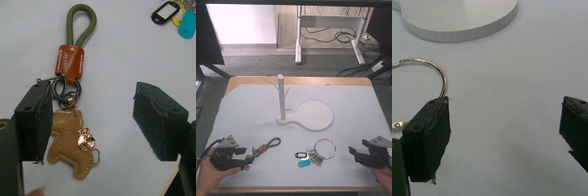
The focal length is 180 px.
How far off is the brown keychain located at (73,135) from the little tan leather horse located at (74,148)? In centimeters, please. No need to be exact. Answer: 1
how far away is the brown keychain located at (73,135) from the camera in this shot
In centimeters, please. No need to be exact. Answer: 15
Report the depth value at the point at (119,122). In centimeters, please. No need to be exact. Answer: 17
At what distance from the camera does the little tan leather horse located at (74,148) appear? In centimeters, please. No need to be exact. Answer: 14
